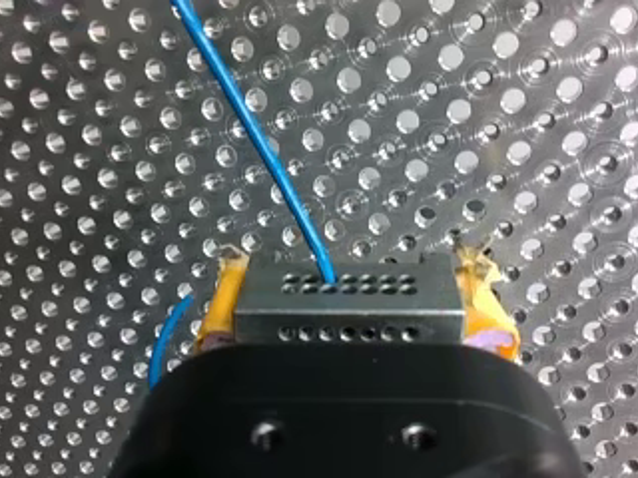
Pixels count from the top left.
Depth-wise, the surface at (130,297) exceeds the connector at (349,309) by 19.2 centimeters.
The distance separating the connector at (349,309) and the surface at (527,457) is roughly 4.6 centimeters.
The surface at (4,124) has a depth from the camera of 28.4 centimeters.
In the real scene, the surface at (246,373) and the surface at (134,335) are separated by 24.7 centimeters, point to point.
